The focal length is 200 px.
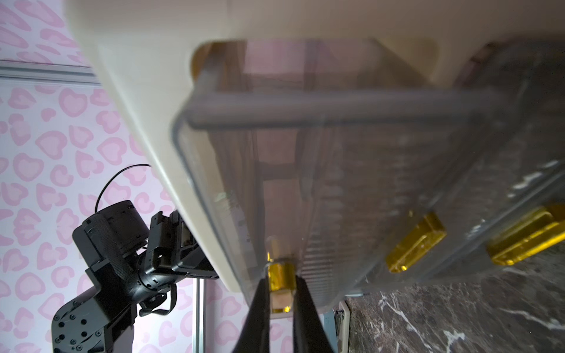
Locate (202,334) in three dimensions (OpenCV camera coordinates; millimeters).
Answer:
(-222, 416, 560)

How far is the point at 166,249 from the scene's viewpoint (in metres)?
0.213

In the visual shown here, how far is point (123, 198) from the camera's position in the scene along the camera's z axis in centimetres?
57.0

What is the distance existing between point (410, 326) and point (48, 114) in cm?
93.7

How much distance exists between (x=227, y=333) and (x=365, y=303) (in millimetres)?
439

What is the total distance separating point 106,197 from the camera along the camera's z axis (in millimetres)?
564

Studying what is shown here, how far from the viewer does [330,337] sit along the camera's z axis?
0.479 meters

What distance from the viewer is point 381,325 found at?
1.176 ft

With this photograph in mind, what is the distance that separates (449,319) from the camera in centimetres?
23.4

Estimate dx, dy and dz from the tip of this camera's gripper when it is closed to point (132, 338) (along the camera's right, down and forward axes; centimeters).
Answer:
(-20.5, 15.8, 17.8)

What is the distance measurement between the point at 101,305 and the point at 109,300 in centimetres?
1.0

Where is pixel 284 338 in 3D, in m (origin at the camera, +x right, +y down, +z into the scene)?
(0.013, 0.474, 0.622)

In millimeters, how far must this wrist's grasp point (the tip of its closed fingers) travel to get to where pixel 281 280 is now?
12

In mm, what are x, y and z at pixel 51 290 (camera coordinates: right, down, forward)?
(-642, 295, 552)

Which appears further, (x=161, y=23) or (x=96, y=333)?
(x=96, y=333)

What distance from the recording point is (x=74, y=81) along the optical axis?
523 millimetres

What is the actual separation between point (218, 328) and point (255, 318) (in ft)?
2.234

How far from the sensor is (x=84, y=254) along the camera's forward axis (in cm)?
24.1

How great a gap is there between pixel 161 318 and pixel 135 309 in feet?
1.342

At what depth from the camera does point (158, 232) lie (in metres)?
0.213

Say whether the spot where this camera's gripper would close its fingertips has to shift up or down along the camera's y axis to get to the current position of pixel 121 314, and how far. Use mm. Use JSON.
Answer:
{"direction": "down", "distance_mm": 112}

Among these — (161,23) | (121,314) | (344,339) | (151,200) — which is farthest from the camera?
(151,200)

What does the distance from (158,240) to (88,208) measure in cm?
54.4

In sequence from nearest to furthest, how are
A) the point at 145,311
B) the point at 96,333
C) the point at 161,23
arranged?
1. the point at 161,23
2. the point at 96,333
3. the point at 145,311

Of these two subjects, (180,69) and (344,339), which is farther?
(344,339)

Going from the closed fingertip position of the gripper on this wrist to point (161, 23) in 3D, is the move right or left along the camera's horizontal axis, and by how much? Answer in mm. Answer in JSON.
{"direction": "left", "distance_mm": 23}

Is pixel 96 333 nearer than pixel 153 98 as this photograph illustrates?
No
